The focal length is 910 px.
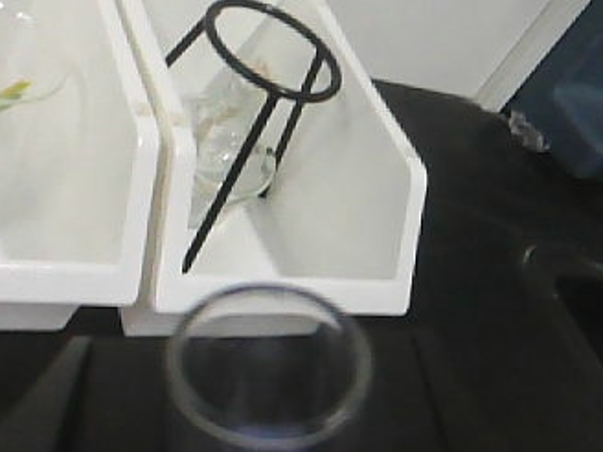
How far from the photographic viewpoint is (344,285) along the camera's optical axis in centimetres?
47.2

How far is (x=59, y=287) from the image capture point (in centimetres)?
38.3

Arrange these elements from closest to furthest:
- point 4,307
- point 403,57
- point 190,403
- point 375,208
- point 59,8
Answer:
point 190,403, point 4,307, point 59,8, point 375,208, point 403,57

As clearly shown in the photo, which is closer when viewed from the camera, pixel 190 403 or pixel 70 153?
pixel 190 403

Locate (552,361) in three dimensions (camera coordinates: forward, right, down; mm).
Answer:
(637, 169, 91)

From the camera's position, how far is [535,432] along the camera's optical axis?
575 mm

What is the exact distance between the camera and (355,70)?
0.53 m

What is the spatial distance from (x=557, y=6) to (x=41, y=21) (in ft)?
1.60

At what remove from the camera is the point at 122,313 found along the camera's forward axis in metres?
0.46

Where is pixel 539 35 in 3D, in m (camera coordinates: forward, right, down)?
(0.814, 0.211, -0.169)

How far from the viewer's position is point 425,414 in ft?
0.31

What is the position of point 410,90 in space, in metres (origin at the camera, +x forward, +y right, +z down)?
(0.809, 0.097, -0.120)

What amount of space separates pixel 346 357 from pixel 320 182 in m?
0.45

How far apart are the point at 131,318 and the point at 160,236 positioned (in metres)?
0.07

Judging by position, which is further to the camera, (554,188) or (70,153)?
(554,188)

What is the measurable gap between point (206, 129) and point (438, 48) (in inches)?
13.90

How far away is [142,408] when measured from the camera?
0.301 feet

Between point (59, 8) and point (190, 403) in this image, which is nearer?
point (190, 403)

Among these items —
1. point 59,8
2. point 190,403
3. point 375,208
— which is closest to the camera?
point 190,403

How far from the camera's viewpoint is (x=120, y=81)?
0.41 metres

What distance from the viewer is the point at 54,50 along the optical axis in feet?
1.45

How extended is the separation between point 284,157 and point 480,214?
8.54 inches

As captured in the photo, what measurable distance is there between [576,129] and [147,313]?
19.52 inches
